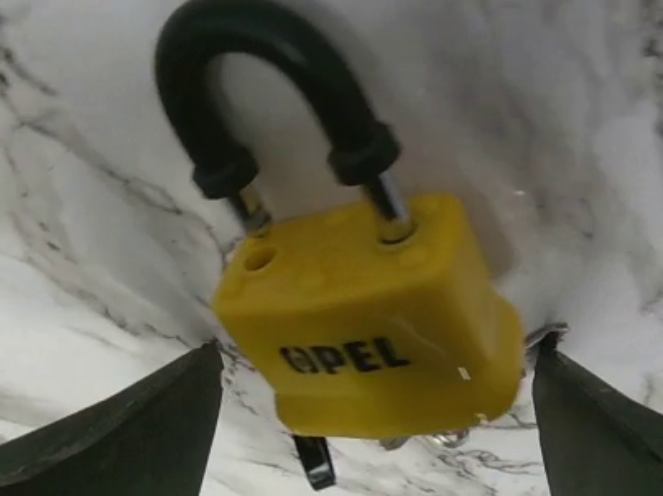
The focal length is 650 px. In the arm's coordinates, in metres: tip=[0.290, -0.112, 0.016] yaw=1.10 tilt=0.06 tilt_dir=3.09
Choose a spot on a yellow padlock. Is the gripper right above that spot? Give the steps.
Yellow padlock: at (367, 322)
Going straight down, the gripper lands at: (377, 351)
Error right in the image ≈ 0.001 m
Error up in the image ≈ 0.044 m
Image right, in the arm's axes = (cos(yaw), sin(yaw)) = (cos(1.10), sin(1.10)) = (0.454, 0.891)
Image up, in the arm's axes = (-sin(yaw), cos(yaw)) = (-0.891, 0.454)
Move = error right × image right + error up × image up = 0.001 × (0.454, 0.891) + 0.044 × (-0.891, 0.454) = (-0.039, 0.021) m
Goal = tip + move = (0.290, -0.112) + (-0.039, 0.021) = (0.251, -0.091) m
Distance to move = √((-0.039)² + 0.021²) = 0.044 m
Lined up (within 0.02 m)? 0.044 ≥ 0.02, so no
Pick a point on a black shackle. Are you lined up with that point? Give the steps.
Black shackle: at (260, 71)
Going straight down, the gripper lands at: (377, 351)
Error right in the image ≈ -0.017 m
Error up in the image ≈ 0.072 m
Image right, in the arm's axes = (cos(yaw), sin(yaw)) = (cos(1.10), sin(1.10)) = (0.454, 0.891)
Image up, in the arm's axes = (-sin(yaw), cos(yaw)) = (-0.891, 0.454)
Move = error right × image right + error up × image up = -0.017 × (0.454, 0.891) + 0.072 × (-0.891, 0.454) = (-0.072, 0.018) m
Goal = tip + move = (0.290, -0.112) + (-0.072, 0.018) = (0.218, -0.094) m
Distance to move = √((-0.072)² + 0.018²) = 0.074 m
Lined up (within 0.02 m)? 0.074 ≥ 0.02, so no
